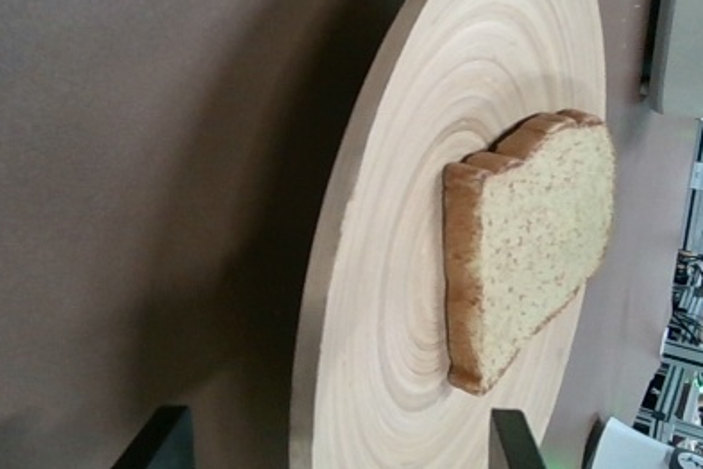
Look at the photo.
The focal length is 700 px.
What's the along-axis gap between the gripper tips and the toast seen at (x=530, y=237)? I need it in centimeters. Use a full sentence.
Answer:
The fingertips would come level with the toast seen at (x=530, y=237) after a forward move of 17.8 centimetres.
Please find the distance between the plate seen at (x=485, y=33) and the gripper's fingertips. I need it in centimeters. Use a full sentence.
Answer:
The distance from the fingertips to the plate seen at (x=485, y=33) is 18.5 centimetres.
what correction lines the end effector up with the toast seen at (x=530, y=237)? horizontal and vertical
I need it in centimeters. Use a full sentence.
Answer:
Relative to where the gripper currently aims, the toast seen at (x=530, y=237) lies 8.2 centimetres to the right and 2.9 centimetres up.
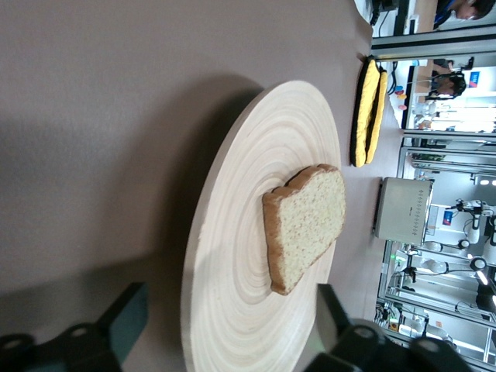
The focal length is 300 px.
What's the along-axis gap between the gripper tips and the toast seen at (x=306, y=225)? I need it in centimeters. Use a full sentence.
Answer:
The fingertips would come level with the toast seen at (x=306, y=225) after a forward move of 16.8 centimetres.
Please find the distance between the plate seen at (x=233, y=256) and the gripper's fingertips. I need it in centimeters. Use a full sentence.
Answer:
The distance from the fingertips to the plate seen at (x=233, y=256) is 8.9 centimetres.
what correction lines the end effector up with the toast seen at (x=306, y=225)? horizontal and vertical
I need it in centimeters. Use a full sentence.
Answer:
Relative to where the gripper currently aims, the toast seen at (x=306, y=225) lies 7.2 centimetres to the right and 0.8 centimetres up.
